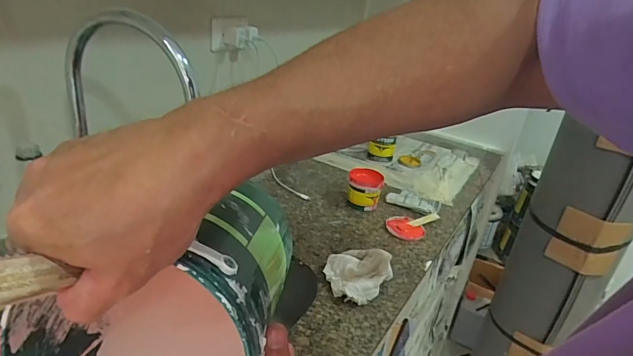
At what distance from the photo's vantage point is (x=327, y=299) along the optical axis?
2.115 feet

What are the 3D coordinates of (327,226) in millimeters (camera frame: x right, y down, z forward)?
(24, 101, 838)

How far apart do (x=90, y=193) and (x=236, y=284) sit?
10.9 cm

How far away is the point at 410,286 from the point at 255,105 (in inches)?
22.69

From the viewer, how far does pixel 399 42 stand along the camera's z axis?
24.2 cm

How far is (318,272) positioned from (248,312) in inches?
17.22

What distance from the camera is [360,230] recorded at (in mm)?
835

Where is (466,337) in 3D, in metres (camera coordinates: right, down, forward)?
(0.656, 0.698, 1.782)

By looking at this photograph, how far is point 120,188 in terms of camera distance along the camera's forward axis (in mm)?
196

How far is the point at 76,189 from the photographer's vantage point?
0.201 m

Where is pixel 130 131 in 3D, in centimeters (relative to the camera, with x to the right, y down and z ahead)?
(-9.8, -2.5, 21.6)

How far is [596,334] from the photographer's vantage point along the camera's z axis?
25.4 centimetres

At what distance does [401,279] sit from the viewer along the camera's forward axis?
709mm

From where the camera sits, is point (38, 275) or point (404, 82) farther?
point (404, 82)

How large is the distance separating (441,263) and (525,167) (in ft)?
4.066

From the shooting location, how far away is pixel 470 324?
69.41 inches

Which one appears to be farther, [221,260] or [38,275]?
[221,260]

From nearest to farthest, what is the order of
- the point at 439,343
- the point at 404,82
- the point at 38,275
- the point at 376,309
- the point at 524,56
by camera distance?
the point at 38,275 → the point at 404,82 → the point at 524,56 → the point at 376,309 → the point at 439,343

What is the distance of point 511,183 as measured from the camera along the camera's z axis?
2025mm

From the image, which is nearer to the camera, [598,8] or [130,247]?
[130,247]

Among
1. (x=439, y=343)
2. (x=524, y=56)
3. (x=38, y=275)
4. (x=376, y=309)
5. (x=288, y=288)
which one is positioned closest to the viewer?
(x=38, y=275)

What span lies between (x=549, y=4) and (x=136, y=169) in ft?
0.841

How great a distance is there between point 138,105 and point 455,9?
71.5cm
